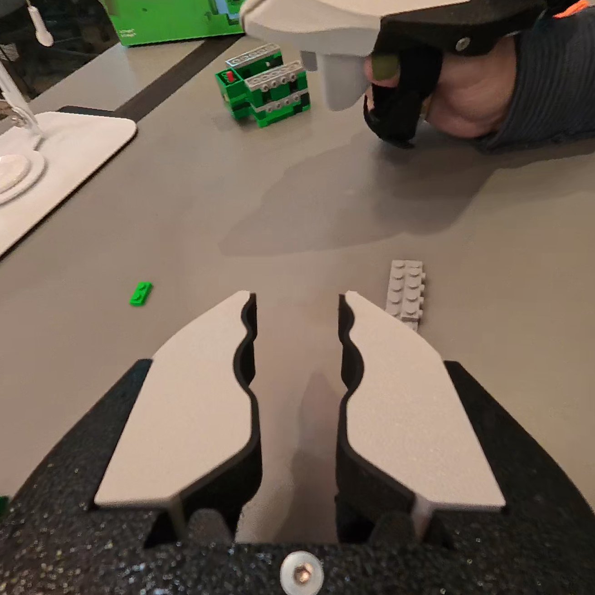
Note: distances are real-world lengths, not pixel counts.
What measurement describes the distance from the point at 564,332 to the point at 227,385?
16.1cm

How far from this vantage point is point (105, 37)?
282.2 centimetres

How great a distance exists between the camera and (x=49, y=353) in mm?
211

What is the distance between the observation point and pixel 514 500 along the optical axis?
0.060 metres

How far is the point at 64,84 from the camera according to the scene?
470 mm

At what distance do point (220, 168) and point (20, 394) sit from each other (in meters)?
0.205

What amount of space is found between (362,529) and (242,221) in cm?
19.4

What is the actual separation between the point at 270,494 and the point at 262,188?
8.04 inches

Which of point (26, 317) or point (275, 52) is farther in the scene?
point (275, 52)

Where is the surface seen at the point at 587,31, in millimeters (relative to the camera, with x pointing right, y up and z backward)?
(154, 140, -203)

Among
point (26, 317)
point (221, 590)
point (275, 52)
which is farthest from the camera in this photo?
point (275, 52)

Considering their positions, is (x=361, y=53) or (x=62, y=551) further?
(x=361, y=53)

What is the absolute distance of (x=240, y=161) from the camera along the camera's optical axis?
0.983 ft

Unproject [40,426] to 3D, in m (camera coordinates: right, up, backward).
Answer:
(-0.131, -0.067, -0.183)

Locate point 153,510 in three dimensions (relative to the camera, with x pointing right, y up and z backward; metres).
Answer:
(-0.024, -0.036, -0.059)

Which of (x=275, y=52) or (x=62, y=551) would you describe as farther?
(x=275, y=52)

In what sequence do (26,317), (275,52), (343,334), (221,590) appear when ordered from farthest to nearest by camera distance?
(275,52) > (26,317) > (343,334) > (221,590)

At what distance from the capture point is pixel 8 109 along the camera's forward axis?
233.7cm

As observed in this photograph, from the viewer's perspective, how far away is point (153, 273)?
0.238 m

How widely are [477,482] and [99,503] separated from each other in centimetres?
6.6

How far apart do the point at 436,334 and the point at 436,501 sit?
12.5cm

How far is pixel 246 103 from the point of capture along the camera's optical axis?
32.2 centimetres

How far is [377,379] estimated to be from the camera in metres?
0.087
